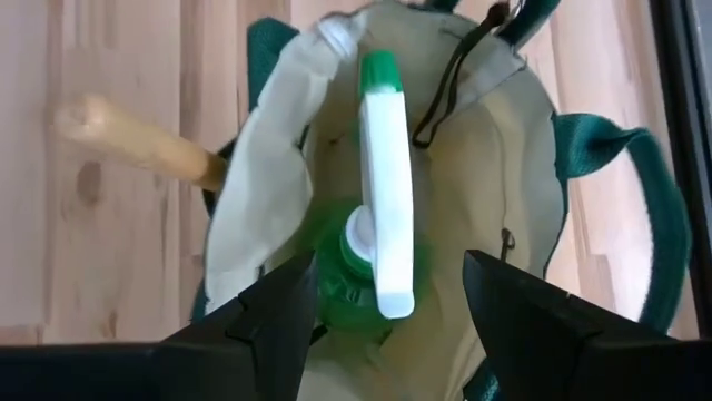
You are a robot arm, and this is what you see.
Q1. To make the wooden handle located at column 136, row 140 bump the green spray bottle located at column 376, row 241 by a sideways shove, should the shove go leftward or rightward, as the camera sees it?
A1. rightward

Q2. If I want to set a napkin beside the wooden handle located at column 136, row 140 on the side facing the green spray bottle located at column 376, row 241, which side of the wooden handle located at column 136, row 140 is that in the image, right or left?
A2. right

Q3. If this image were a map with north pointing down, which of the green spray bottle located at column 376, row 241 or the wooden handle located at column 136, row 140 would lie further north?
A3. the green spray bottle

